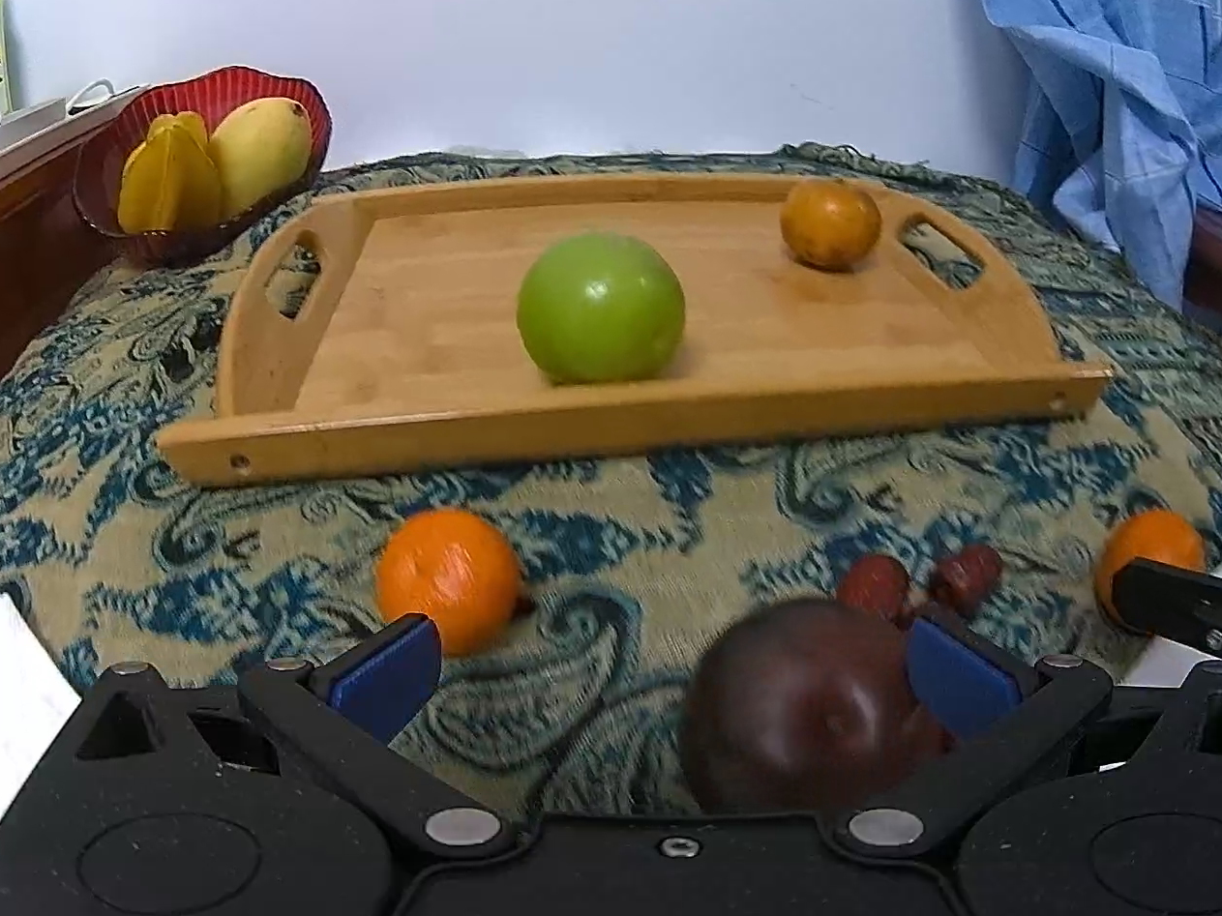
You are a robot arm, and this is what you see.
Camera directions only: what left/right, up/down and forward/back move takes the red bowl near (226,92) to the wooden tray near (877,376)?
right 46.5 cm; down 28.2 cm; back 22.7 cm

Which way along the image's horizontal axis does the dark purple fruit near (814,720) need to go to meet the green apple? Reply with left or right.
left

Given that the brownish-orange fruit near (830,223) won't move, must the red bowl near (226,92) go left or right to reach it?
right

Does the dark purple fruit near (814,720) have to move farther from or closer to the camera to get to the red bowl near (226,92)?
farther

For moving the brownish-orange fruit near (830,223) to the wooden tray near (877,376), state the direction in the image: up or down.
down

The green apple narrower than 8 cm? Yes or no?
yes

